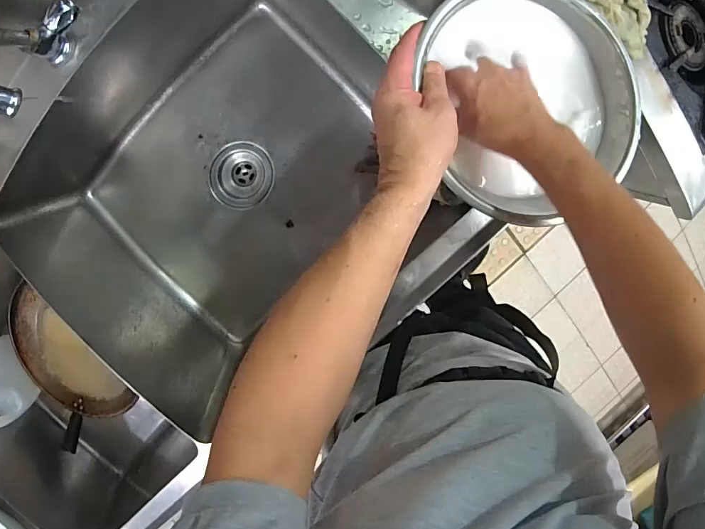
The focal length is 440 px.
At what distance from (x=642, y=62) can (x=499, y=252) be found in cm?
102.0

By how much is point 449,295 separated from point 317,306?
1.06m

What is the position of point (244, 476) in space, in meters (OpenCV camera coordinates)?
(-0.073, 0.136, 0.254)

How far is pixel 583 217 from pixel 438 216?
297 millimetres

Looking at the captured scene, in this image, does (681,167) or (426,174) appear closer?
(426,174)

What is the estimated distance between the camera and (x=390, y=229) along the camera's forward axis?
0.33 metres

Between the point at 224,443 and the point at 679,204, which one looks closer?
the point at 224,443

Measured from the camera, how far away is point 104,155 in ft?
2.34

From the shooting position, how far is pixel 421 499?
234 millimetres

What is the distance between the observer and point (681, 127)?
50.7cm

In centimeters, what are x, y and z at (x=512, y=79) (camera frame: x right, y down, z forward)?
(14.5, -17.5, 36.4)

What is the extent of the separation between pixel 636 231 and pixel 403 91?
216 mm

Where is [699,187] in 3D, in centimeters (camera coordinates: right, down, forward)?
(55.3, -13.1, 53.5)

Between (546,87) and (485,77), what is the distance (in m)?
0.09

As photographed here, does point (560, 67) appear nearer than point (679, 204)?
Yes

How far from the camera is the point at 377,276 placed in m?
0.33

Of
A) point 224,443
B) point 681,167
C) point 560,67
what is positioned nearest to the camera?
point 224,443

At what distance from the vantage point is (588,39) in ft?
1.24

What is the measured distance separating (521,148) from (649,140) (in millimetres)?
372

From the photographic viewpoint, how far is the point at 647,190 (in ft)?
2.02

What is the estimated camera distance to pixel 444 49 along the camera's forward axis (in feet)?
1.24

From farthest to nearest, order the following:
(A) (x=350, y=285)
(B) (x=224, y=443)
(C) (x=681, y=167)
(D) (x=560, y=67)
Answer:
(C) (x=681, y=167) > (D) (x=560, y=67) > (A) (x=350, y=285) > (B) (x=224, y=443)

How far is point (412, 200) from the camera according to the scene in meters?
0.34
